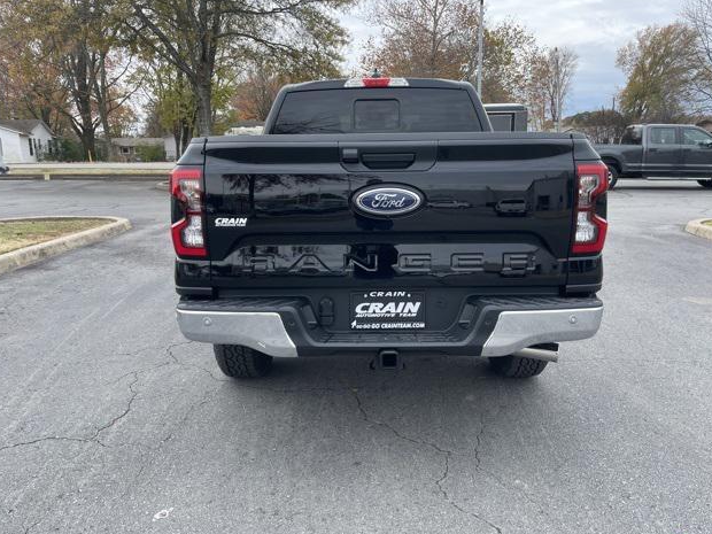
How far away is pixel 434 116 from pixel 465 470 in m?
2.68

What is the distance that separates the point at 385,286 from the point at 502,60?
110 feet

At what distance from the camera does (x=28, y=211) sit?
1286cm

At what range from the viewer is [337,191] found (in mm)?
2693

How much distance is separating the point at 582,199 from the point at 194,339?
209cm

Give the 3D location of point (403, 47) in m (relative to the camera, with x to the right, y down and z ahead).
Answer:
(2.55, -11.71, 28.84)

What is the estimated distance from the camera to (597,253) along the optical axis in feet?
9.09

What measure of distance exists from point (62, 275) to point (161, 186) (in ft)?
48.6

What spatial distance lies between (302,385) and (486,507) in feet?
5.36

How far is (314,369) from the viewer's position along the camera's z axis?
406 centimetres

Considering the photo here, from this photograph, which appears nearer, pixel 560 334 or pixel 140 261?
pixel 560 334

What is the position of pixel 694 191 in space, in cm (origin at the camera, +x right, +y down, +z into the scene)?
(1130, -253, 1802)

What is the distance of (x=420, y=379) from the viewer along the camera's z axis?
3877 mm

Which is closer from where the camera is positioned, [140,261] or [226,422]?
[226,422]

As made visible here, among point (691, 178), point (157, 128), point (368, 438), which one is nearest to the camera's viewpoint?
point (368, 438)

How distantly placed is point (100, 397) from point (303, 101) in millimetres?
2658

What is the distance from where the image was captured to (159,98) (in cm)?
4114

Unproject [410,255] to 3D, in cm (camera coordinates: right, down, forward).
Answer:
(28, -6, 277)

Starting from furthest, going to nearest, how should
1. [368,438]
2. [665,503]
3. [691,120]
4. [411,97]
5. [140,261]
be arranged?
[691,120]
[140,261]
[411,97]
[368,438]
[665,503]

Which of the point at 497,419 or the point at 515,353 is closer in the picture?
the point at 515,353

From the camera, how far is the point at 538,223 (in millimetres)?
2705

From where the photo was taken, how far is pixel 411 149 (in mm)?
2675

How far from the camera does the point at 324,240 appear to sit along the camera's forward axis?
277 cm
